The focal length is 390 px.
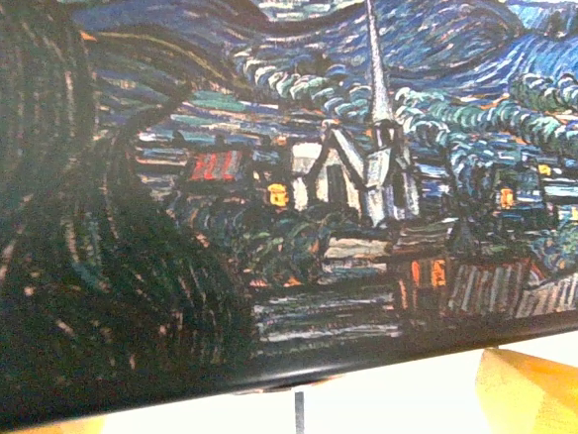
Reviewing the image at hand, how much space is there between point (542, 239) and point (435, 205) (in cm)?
2.8

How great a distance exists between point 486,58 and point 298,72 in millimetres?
41

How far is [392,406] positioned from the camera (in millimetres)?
156

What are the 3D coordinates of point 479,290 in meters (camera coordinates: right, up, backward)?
(0.035, -0.013, -0.071)

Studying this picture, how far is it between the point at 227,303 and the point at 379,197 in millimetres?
30

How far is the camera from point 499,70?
0.258 ft

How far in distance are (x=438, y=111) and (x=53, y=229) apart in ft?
0.21

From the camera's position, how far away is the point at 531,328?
0.245 feet

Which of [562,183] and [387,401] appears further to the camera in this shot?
[387,401]

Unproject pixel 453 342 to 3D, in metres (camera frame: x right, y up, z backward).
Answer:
(0.029, -0.022, -0.067)

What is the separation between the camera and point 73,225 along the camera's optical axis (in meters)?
0.05

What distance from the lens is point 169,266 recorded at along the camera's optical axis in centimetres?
5.3

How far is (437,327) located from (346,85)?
0.04 m

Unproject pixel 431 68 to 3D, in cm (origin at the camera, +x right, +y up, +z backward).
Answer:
(2.6, 2.7, -7.2)

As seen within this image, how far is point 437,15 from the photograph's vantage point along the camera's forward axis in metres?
0.07

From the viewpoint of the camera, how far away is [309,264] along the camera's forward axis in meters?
0.06

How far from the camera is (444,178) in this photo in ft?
0.23

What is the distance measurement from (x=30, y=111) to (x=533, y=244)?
8.9 centimetres

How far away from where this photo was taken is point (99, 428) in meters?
0.09

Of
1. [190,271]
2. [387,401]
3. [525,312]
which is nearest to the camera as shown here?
[190,271]

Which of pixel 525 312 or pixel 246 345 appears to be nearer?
pixel 246 345

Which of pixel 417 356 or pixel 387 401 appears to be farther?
pixel 387 401

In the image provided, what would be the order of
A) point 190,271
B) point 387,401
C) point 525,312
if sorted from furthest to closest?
point 387,401 → point 525,312 → point 190,271
